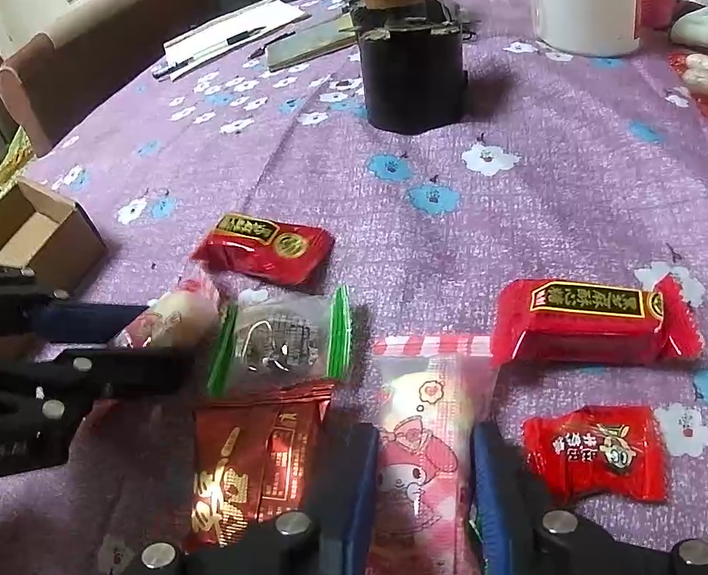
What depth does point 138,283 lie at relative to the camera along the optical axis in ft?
0.733

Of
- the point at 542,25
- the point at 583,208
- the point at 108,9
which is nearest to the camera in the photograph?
the point at 583,208

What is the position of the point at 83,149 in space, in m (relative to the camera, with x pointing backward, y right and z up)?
(-0.406, -0.295, 0.149)

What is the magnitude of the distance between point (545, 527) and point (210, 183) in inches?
10.00

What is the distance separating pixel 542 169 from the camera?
19.3 centimetres

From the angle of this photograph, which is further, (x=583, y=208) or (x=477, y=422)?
(x=583, y=208)

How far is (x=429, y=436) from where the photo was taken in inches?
4.36

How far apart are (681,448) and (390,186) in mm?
164

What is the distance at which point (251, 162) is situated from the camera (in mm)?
261

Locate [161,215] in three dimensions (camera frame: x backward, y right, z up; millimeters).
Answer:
(-260, -120, 45)

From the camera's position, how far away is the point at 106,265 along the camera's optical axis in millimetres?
246

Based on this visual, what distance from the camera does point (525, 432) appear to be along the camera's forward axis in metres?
0.120

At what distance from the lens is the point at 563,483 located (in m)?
0.101

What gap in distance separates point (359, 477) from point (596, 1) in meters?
0.332

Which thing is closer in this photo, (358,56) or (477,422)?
(477,422)

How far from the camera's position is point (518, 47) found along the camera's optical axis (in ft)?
0.970

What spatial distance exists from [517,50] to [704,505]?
0.320 meters

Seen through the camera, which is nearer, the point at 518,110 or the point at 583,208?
the point at 583,208

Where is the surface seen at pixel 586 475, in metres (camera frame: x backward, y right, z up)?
(-0.099, 0.060, -0.049)

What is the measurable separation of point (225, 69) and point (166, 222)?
269 millimetres

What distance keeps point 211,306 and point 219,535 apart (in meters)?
0.094

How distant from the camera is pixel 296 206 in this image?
0.727ft

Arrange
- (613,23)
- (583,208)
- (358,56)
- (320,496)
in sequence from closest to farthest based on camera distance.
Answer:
1. (320,496)
2. (583,208)
3. (613,23)
4. (358,56)
